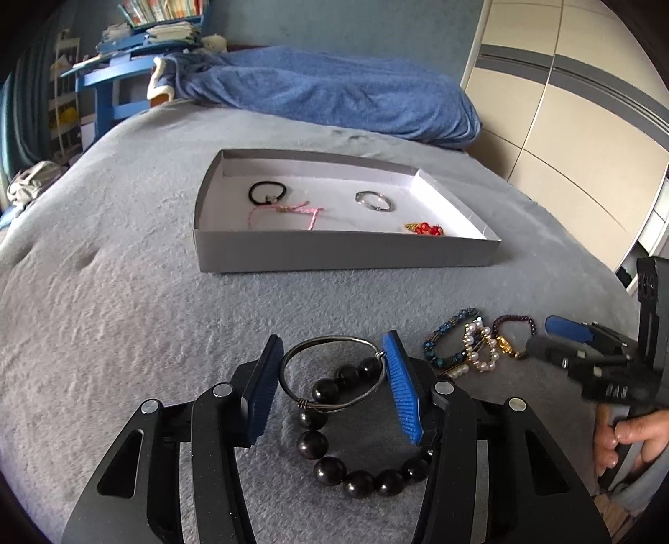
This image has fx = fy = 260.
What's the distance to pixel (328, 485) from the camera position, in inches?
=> ~3.3 in
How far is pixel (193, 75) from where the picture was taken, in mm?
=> ~631 mm
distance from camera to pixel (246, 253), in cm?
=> ~16.1 cm
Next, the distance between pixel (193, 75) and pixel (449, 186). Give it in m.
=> ~0.962 m
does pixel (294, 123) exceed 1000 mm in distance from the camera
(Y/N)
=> N
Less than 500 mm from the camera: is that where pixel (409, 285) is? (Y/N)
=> Y
